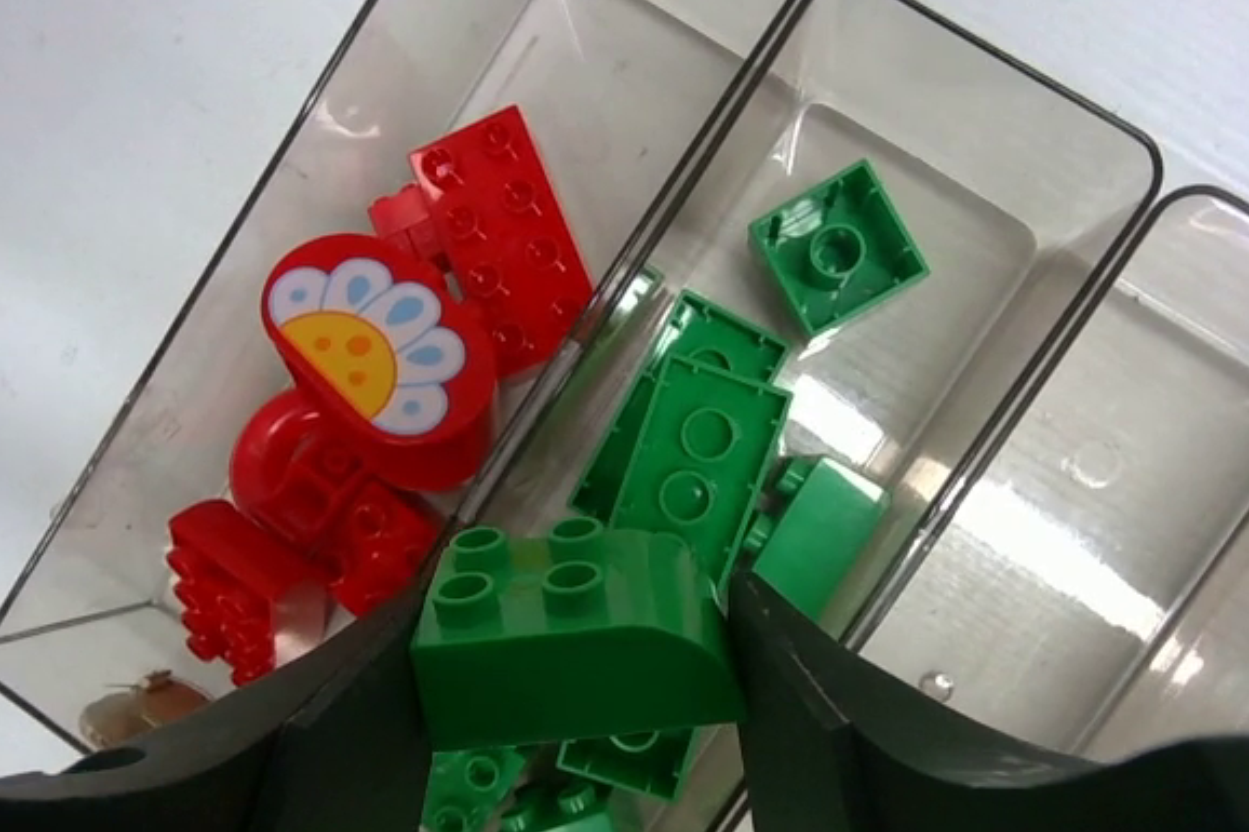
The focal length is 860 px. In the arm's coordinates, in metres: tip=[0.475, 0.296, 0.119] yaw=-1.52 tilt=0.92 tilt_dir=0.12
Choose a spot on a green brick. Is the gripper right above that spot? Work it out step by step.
Green brick: at (837, 249)
Spot straight below the gripper: (588, 594)
Error right in the picture ≈ 0.053 m
Error up in the picture ≈ 0.076 m
Picture right, in the arm's axes = (cos(yaw), sin(yaw)) = (cos(-1.52), sin(-1.52)) = (0.051, -0.999)
Picture up, in the arm's axes = (-sin(yaw), cos(yaw)) = (0.999, 0.051)
Move = error right × picture right + error up × picture up = 0.053 × (0.051, -0.999) + 0.076 × (0.999, 0.051) = (0.079, -0.049) m
Goal = tip + move = (0.475, 0.296) + (0.079, -0.049) = (0.554, 0.247) m
Length of the move = √(0.079² + (-0.049)²) = 0.093 m
Lined up (within 0.02 m)? 0.093 ≥ 0.02, so no
